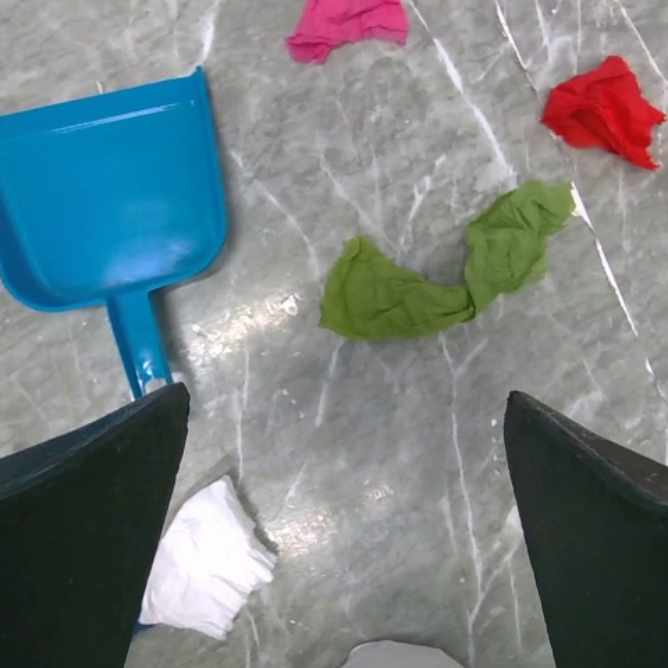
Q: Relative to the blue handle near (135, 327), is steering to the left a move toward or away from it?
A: toward
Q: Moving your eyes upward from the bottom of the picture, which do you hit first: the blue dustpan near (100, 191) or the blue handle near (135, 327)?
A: the blue handle
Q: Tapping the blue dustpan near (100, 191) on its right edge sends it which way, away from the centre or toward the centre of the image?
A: away from the centre
